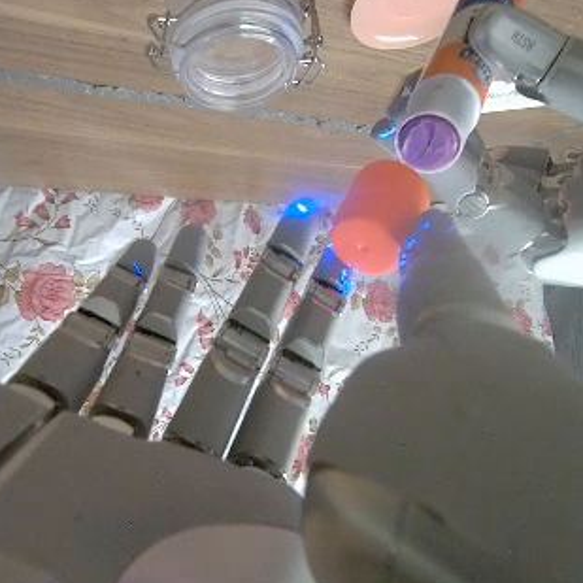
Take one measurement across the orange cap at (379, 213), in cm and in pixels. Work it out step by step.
Real size: about 3.3 cm
Edge pixels: (351, 264), (406, 166)
Size in the image = sqrt((406 - 351)^2 + (264 - 166)^2) = 112 px
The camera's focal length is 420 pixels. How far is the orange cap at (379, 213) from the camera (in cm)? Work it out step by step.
Depth = focal length * real size / size in the image = 420 * 3.3 / 112 = 12.4 cm
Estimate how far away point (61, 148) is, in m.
0.494
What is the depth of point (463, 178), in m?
0.191
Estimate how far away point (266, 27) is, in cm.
21.5
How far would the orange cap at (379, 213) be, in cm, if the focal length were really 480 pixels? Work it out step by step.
Depth = focal length * real size / size in the image = 480 * 3.3 / 112 = 14.1 cm
